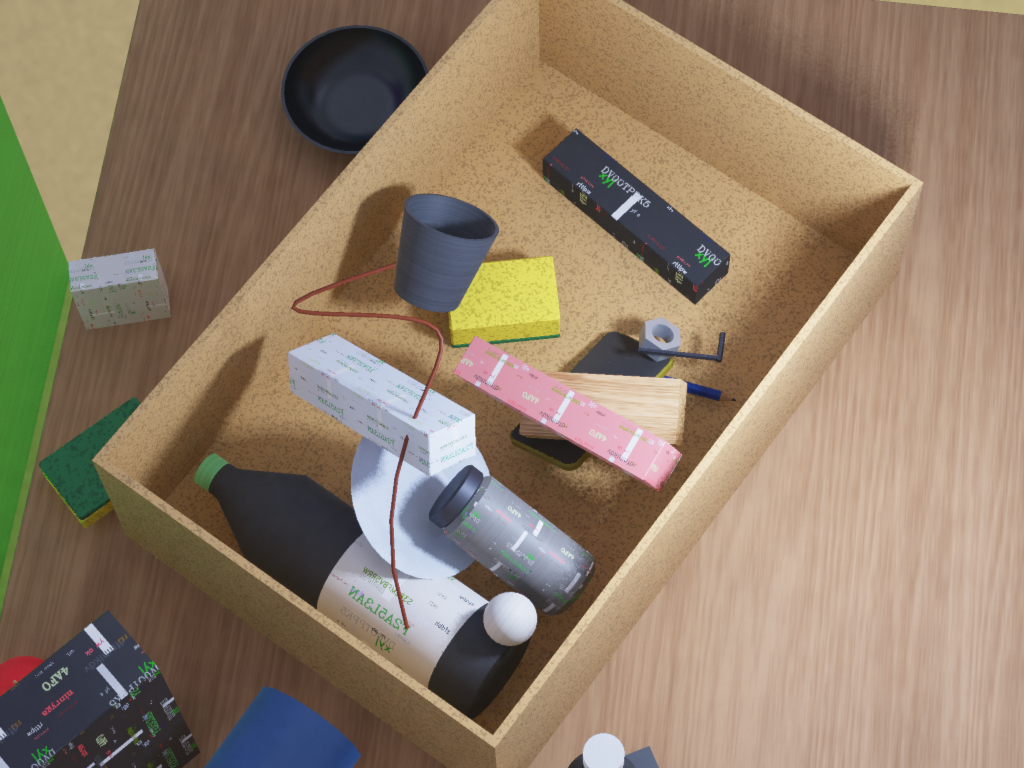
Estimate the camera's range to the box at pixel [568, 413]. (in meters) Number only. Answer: 1.97
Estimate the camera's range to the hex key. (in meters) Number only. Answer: 2.08
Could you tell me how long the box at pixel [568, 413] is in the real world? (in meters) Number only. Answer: 0.20
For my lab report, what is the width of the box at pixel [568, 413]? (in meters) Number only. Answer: 0.04
